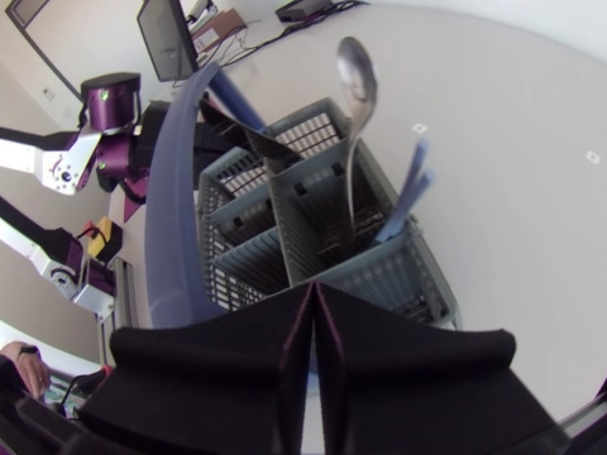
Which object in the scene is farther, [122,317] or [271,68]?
[271,68]

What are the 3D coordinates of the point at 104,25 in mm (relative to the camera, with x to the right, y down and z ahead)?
(-1730, -1665, 1531)

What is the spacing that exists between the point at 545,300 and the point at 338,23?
815mm

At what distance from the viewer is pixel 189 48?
671 mm

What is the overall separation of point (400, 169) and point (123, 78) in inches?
12.85

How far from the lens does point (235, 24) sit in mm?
1695

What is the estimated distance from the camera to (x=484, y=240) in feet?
0.752

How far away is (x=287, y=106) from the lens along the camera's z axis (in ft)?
1.658

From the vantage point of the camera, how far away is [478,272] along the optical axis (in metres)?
0.219

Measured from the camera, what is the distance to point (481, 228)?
23.7 centimetres

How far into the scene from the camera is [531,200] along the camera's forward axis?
220 mm

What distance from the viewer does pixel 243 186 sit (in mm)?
312

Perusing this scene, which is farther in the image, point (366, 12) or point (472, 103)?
point (366, 12)

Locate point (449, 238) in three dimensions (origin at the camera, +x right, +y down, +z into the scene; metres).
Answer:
(0.138, 0.011, 0.249)

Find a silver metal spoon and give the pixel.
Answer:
(354, 76)

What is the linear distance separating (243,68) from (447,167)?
0.714 metres

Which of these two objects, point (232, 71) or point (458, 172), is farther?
point (232, 71)

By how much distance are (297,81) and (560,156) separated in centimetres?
50.3
